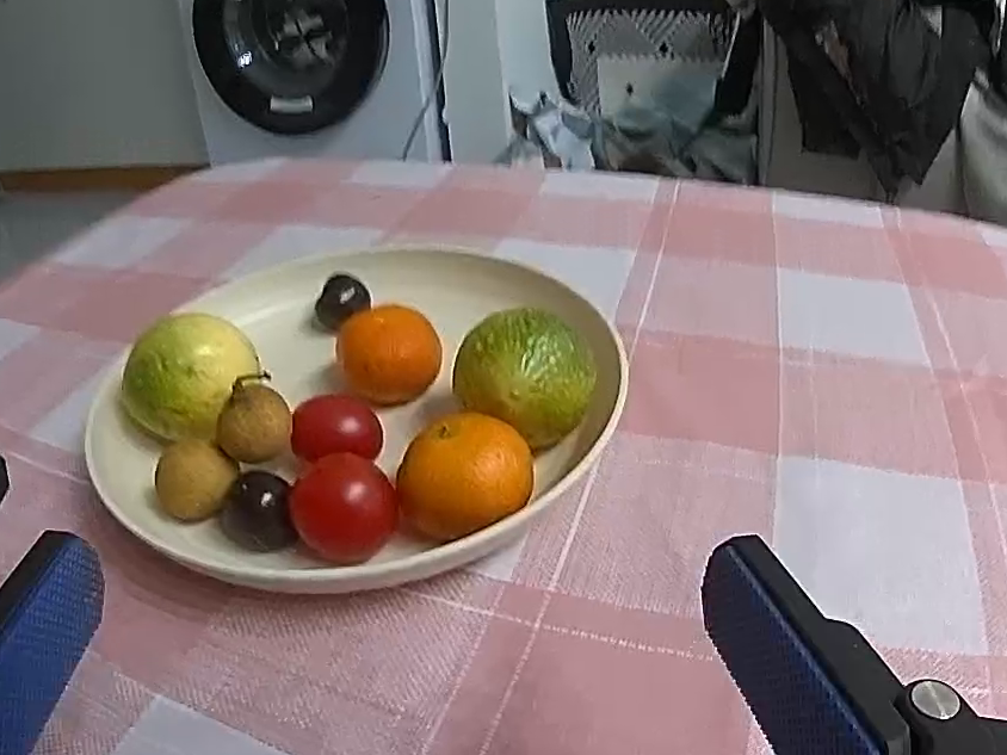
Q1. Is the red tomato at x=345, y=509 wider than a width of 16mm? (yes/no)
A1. Yes.

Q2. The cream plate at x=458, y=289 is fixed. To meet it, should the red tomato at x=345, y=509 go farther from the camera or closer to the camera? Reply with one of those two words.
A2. Farther.

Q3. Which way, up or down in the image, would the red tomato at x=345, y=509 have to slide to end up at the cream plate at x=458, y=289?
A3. Up.

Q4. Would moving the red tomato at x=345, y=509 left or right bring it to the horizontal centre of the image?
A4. Right.

